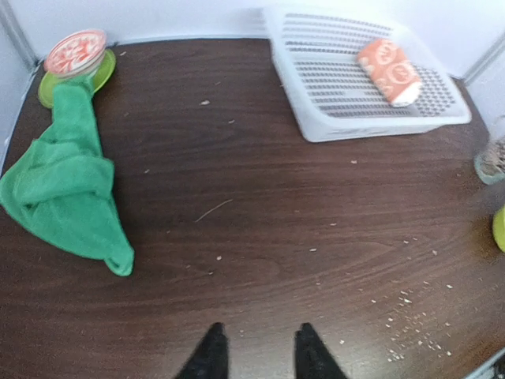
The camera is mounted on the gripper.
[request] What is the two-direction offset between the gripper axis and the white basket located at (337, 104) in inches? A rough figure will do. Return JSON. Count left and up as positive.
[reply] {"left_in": -5, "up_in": 2}
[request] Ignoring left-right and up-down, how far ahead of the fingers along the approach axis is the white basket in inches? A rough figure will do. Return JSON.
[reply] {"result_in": 16}
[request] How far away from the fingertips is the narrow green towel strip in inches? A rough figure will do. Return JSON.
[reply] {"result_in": 12}
